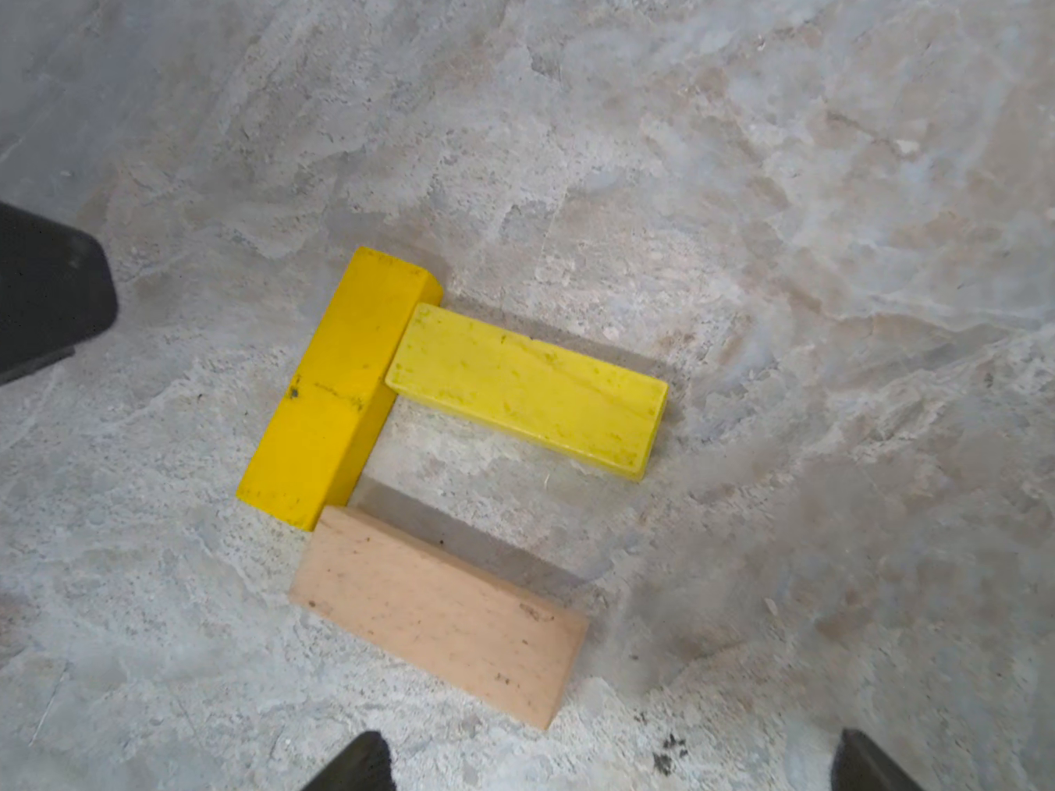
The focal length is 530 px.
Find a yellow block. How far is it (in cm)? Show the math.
Pixel: (587, 408)
Edge pixels: (398, 347), (655, 432)
Apparent size = sqrt((655 - 398)^2 + (432 - 347)^2) = 271 px
Real size ≈ 9.1 cm
Distance = focal length * real size / apparent size = 530 * 9.1 / 271 = 17.8 cm
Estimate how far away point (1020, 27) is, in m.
0.193
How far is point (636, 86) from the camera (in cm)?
20.7
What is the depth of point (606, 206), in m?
0.198
